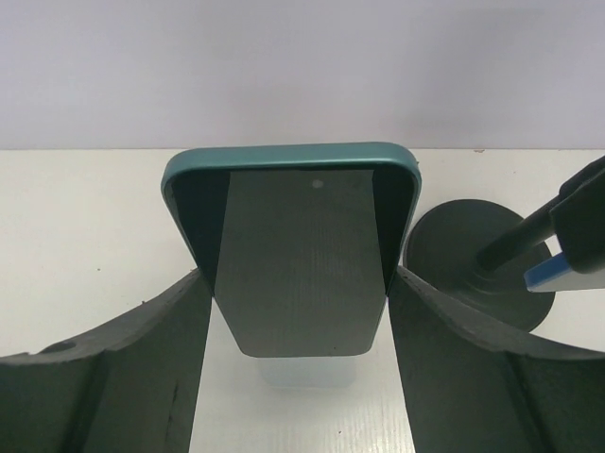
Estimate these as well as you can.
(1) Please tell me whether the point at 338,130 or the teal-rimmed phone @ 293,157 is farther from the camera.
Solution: The point at 338,130 is the farther one.
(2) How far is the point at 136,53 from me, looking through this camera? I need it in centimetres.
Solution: About 24.7 centimetres.
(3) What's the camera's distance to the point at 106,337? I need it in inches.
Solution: It's roughly 3.2 inches from the lens.
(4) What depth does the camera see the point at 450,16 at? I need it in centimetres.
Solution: About 22.1 centimetres.
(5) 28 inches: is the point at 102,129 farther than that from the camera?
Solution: No
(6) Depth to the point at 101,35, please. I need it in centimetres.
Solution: Its depth is about 23.5 centimetres.
